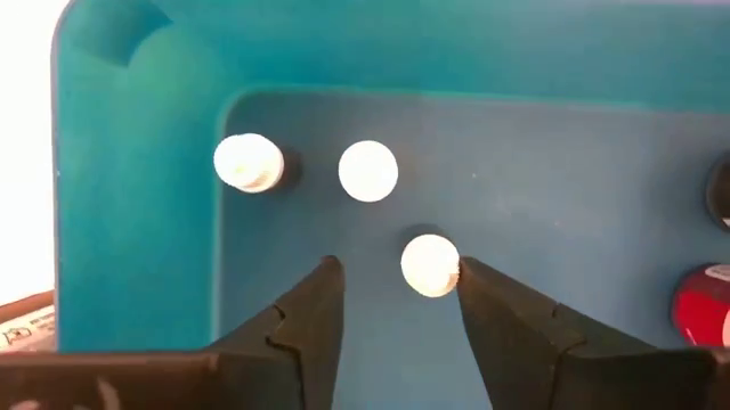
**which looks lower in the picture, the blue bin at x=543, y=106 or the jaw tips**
The jaw tips.

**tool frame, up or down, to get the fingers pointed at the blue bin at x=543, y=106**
Up.

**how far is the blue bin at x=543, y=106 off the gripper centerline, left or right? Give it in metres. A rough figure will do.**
0.06 m to the right.

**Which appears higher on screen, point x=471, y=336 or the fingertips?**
The fingertips.

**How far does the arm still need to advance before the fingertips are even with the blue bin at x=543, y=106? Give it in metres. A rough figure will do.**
0.05 m.

